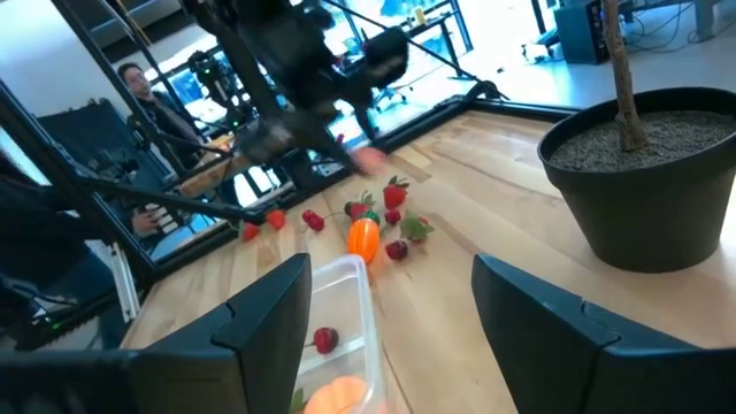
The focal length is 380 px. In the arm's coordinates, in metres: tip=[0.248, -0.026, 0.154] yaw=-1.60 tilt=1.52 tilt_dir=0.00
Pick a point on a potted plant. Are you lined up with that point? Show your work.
Potted plant: at (637, 155)
Spot straight below the gripper: below the picture
Error right in the picture ≈ 0.152 m
Error up in the picture ≈ 0.150 m
Picture right, in the arm's axes = (cos(yaw), sin(yaw)) = (cos(-1.60), sin(-1.60)) = (-0.029, -1.000)
Picture up, in the arm's axes = (-sin(yaw), cos(yaw)) = (1.000, -0.029)
Move = error right × picture right + error up × picture up = 0.152 × (-0.029, -1.000) + 0.150 × (1.000, -0.029) = (0.146, -0.156) m
New position = tip + move = (0.248, -0.026) + (0.146, -0.156) = (0.394, -0.182) m
Distance to move = √(0.146² + (-0.156)²) = 0.214 m
Lined up (within 0.02 m)? 0.214 ≥ 0.02, so no
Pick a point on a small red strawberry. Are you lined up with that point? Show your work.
Small red strawberry: at (392, 216)
Spot straight below the gripper: below the picture
Error right in the picture ≈ -0.044 m
Error up in the picture ≈ 0.358 m
Picture right, in the arm's axes = (cos(yaw), sin(yaw)) = (cos(-1.60), sin(-1.60)) = (-0.029, -1.000)
Picture up, in the arm's axes = (-sin(yaw), cos(yaw)) = (1.000, -0.029)
Move = error right × picture right + error up × picture up = -0.044 × (-0.029, -1.000) + 0.358 × (1.000, -0.029) = (0.359, 0.034) m
New position = tip + move = (0.248, -0.026) + (0.359, 0.034) = (0.607, 0.008) m
Distance to move = √(0.359² + 0.034²) = 0.361 m
Lined up (within 0.02 m)? 0.361 ≥ 0.02, so no
